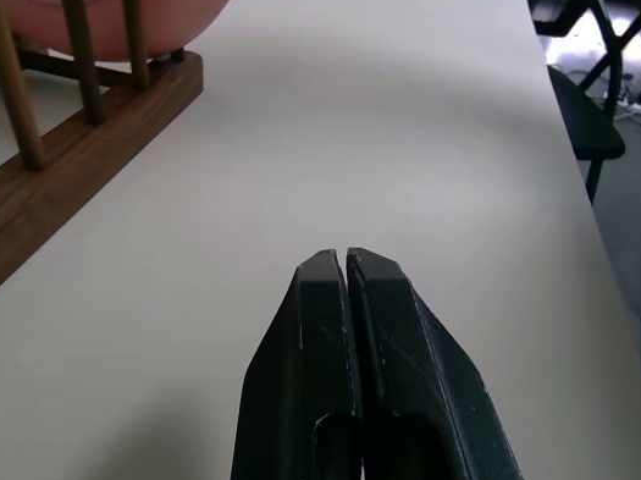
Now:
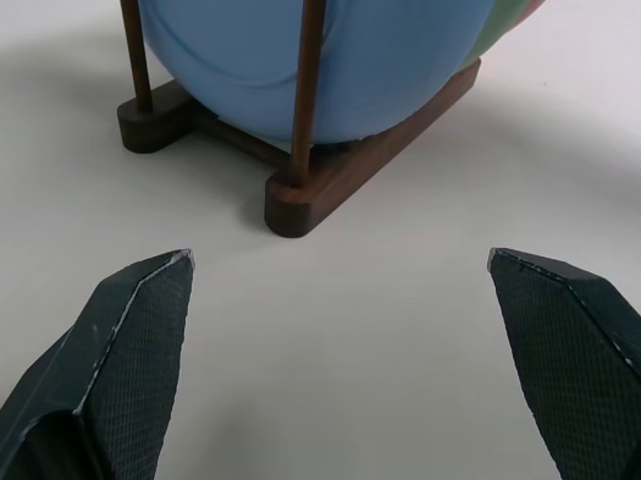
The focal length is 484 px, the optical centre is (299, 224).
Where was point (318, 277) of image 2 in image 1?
out of view
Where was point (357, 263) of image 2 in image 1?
[13, 401]
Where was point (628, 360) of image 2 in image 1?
on the gripper
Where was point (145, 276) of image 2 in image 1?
on the gripper
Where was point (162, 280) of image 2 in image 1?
on the gripper
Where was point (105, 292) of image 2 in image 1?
on the gripper
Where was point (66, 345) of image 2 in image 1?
on the gripper
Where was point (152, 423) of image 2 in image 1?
on the gripper
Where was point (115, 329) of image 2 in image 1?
on the gripper
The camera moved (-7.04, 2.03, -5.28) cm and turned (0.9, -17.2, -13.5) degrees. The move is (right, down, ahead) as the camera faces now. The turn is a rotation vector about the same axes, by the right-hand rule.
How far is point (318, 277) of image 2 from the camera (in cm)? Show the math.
Same point in image 1: out of view, so can't triangulate
Depth by eye: about 19.4 cm
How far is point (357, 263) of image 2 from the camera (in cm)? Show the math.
Same point in image 1: (13, 401)
Lens distortion: small
Corrected for the turn = (13, 401) rotated by (-0.9, 17.2, 13.5) degrees = (153, 340)
Disparity in x = 153 - 357 = -204 px
Pixels from centre = 153 - 299 = -146 px
Depth = (focal length * move right - pixels from centre * move ahead) / disparity = (484 * (-7.04) - (-146) * (-5.28)) / (-204) = (-3407.36 - 770.88) / (-204) = -4178.24 / (-204) = 20.5 cm
